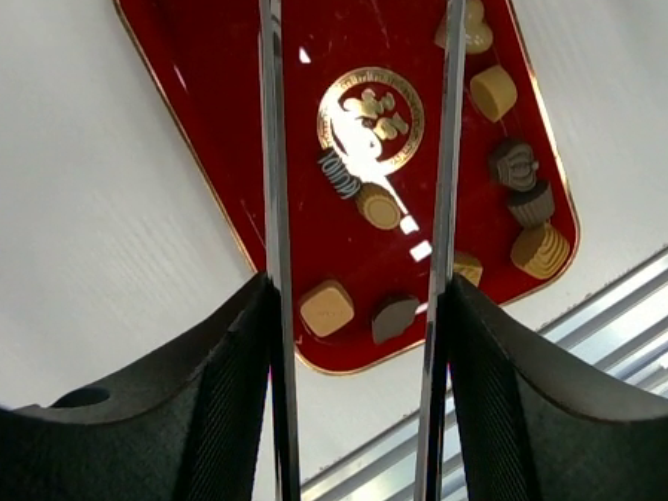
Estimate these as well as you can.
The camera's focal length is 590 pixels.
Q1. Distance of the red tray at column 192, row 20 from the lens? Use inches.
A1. 10.8 inches.

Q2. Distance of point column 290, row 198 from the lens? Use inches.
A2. 12.1 inches.

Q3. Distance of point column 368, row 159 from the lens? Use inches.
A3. 11.9 inches.

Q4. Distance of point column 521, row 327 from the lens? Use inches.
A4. 4.1 inches.

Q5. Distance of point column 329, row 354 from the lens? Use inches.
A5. 12.9 inches.

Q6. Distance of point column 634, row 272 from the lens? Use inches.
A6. 13.6 inches.

